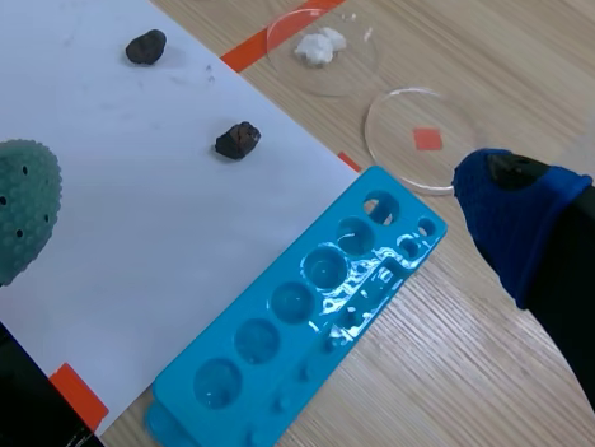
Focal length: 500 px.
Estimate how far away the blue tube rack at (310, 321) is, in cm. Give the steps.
Physical size ≈ 5.3 cm
Opposite edges: (248, 287), (339, 365)
Size in pixels = √((339 - 248)² + (365 - 287)²) = 120 px
Depth = focal length · physical size / size in pixels = 500 · 5.3 / 120 = 22.1 cm
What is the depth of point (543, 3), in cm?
49.2
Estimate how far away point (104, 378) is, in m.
0.253
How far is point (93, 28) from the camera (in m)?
0.368
